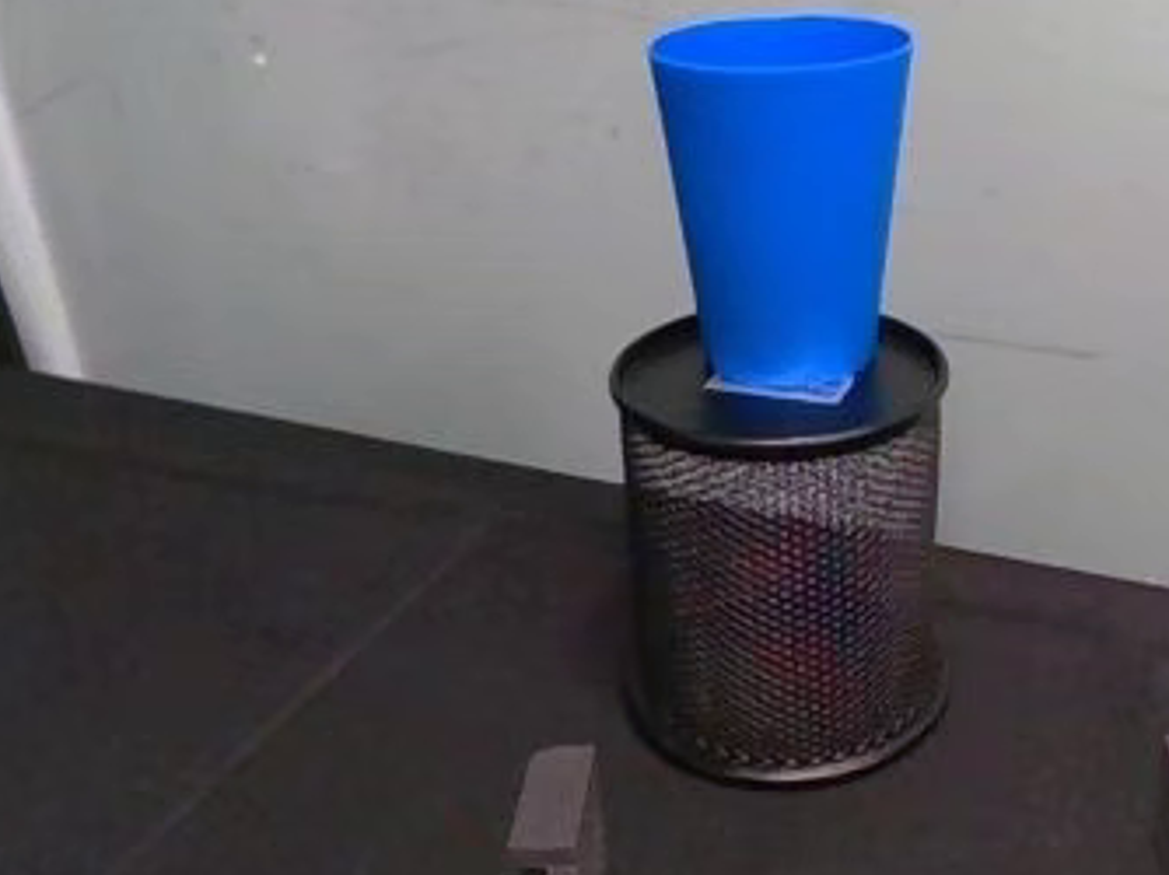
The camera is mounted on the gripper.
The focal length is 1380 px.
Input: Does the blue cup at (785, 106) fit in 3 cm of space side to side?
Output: No
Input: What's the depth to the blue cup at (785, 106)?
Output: Approximately 30.2 cm
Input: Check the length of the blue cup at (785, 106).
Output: Approximately 9.8 cm
